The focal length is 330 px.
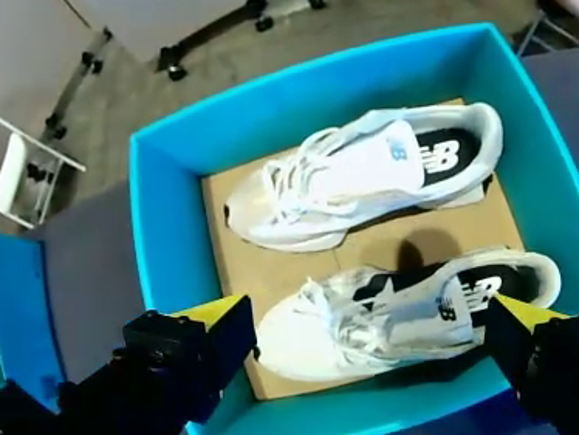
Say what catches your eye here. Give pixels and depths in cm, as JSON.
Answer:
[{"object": "teal shoebox", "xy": [166, 267], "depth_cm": 29.4}]

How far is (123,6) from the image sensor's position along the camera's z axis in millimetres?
1110

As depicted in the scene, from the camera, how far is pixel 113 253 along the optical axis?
0.45 m

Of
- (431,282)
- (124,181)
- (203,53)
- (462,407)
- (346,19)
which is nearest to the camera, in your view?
(462,407)

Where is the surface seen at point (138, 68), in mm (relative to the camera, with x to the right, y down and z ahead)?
(-933, -806, 1625)

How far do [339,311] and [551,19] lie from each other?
1860mm

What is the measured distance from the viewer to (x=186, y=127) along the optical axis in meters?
0.30

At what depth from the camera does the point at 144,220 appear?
11.07 inches

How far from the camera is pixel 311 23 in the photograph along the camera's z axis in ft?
4.50

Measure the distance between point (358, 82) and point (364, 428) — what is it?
0.30 m

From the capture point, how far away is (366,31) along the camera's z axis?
1288mm

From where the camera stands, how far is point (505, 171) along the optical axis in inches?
11.62

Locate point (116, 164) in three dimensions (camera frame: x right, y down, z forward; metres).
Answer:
(-0.902, -0.233, 1.496)

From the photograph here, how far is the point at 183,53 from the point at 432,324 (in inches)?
69.62

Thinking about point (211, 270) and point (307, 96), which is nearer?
point (307, 96)

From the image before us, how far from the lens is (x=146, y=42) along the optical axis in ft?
4.47

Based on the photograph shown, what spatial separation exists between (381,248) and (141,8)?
1.50 meters

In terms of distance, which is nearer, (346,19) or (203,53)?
(346,19)
